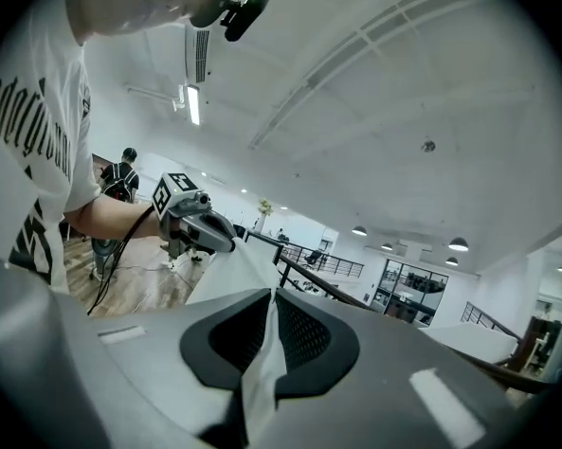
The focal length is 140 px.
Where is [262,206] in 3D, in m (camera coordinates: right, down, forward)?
(-0.222, -0.217, 1.659)

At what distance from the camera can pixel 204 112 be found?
2552mm

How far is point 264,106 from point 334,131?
4.595ft

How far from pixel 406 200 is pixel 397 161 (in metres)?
1.669

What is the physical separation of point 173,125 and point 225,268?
15.270 feet

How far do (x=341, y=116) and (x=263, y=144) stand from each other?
228.9 cm

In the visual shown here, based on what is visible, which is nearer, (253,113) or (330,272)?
(253,113)

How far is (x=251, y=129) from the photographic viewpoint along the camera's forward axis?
9.683 feet

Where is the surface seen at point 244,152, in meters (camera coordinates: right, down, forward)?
(-0.994, -2.018, 3.658)

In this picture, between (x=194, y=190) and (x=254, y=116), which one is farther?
(x=254, y=116)

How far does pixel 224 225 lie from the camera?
26.8 centimetres

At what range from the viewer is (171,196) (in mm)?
207

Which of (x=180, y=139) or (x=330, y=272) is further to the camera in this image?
(x=330, y=272)

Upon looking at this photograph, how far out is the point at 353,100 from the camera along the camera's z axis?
1636 millimetres

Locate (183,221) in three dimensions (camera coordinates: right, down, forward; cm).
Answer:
(-16.7, -0.5, 21.7)

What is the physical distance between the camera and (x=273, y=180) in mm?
4084

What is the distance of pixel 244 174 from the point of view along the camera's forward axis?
3.803m

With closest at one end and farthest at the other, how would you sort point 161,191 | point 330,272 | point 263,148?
point 161,191 < point 263,148 < point 330,272

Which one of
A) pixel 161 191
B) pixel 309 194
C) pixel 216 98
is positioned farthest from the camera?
pixel 309 194

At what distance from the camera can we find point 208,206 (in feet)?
0.903

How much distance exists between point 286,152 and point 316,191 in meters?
1.561

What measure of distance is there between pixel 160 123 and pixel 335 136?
4.433 meters

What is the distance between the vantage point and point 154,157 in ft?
10.790
